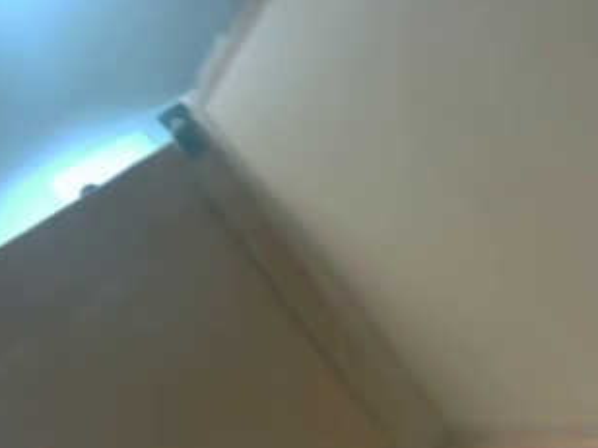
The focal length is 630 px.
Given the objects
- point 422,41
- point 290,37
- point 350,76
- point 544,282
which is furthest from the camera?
point 290,37

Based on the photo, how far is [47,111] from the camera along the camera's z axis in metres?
1.985

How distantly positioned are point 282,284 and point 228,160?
0.839 feet

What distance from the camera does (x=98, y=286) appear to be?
42.94 inches

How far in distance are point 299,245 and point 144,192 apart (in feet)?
0.942

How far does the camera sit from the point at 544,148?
0.652 metres

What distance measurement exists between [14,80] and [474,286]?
1.634 metres

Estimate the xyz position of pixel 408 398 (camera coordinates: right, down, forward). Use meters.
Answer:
(0.207, 0.328, 1.147)

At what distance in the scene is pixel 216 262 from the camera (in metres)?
1.147

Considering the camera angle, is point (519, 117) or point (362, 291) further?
point (362, 291)

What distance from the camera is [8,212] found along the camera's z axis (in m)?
2.095

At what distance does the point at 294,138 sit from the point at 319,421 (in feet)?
1.611

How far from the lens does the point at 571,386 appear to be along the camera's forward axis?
82.8 centimetres

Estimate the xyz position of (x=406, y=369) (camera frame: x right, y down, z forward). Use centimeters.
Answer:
(20.7, 27.8, 116.9)

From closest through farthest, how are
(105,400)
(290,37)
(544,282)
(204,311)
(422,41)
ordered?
(422,41)
(544,282)
(290,37)
(105,400)
(204,311)

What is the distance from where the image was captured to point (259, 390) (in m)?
1.092

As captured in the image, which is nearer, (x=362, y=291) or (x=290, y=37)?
(x=290, y=37)

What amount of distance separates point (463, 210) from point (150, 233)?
22.49 inches

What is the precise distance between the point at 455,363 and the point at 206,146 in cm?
60.0

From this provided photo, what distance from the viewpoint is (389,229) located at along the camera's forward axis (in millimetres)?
971

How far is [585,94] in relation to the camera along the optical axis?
1.895ft

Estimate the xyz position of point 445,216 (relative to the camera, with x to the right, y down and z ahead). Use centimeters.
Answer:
(20.2, -1.0, 84.5)

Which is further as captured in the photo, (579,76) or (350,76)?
(350,76)
